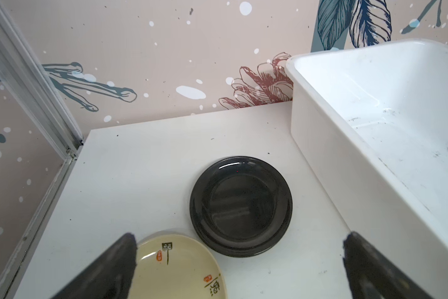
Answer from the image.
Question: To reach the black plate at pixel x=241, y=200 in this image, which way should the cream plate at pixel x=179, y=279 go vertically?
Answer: Up

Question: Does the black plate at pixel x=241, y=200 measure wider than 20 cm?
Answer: No

